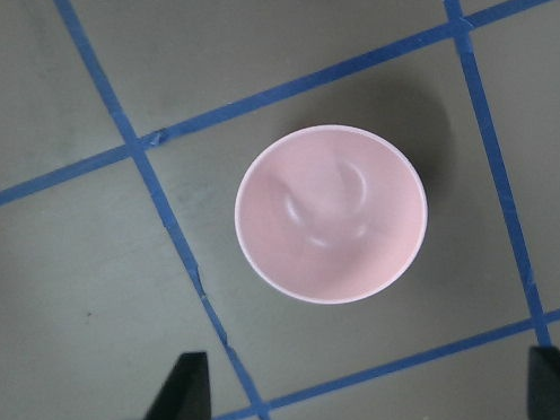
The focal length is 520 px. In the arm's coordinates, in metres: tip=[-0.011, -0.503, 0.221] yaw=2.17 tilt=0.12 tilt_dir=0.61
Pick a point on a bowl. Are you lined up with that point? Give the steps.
Bowl: at (330, 213)
Going straight down, the gripper lands at: (344, 186)
Error right in the picture ≈ -0.011 m
Error up in the picture ≈ -0.022 m
Picture right, in the arm's axes = (cos(yaw), sin(yaw)) = (cos(2.17), sin(2.17)) = (-0.564, 0.826)
Picture up, in the arm's axes = (-sin(yaw), cos(yaw)) = (-0.826, -0.564)
Move = error right × picture right + error up × picture up = -0.011 × (-0.564, 0.826) + (-0.022) × (-0.826, -0.564) = (0.024, 0.003) m
Target = tip + move = (-0.011, -0.503) + (0.024, 0.003) = (0.013, -0.500) m
Length of the move = √(0.024² + 0.003²) = 0.024 m
Lined up (within 0.02 m)? 0.024 ≥ 0.02, so no
